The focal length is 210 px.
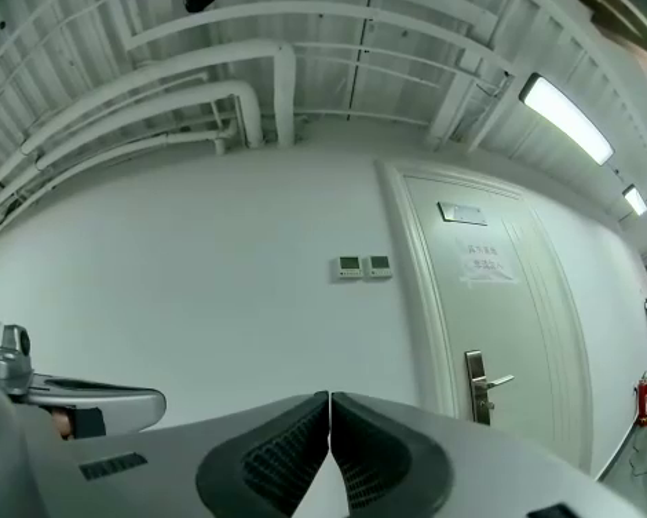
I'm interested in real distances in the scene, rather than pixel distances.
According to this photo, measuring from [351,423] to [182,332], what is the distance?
72.7 centimetres

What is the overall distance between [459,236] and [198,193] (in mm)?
1232

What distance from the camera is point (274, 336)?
23.99 inches

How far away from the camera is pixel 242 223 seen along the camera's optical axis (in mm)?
813

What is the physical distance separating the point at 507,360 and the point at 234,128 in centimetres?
166.6

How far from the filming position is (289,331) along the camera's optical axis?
621 mm

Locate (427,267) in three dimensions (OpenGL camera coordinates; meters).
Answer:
(0.412, -0.029, -0.772)

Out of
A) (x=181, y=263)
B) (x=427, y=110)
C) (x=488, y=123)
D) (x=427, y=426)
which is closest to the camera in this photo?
(x=427, y=426)

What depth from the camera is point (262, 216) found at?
836 mm

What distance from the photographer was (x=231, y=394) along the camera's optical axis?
51.2 cm

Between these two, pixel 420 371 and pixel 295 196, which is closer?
pixel 420 371

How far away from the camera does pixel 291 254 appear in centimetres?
75.9

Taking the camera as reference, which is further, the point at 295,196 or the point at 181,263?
the point at 295,196

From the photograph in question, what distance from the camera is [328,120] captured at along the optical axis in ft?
4.23

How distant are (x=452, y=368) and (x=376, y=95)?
1.55m

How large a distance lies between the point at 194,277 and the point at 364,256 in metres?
0.63

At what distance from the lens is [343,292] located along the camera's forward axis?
69.9 centimetres

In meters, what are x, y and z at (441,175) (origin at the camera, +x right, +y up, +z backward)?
(0.676, 0.500, -1.093)

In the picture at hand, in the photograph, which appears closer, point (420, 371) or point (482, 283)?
point (420, 371)

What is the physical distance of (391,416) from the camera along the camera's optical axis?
0.07 meters

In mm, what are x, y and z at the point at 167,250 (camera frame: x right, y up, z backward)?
(-628, 51, -734)

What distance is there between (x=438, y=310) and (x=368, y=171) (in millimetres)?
749

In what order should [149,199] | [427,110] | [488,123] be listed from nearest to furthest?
[149,199] → [488,123] → [427,110]
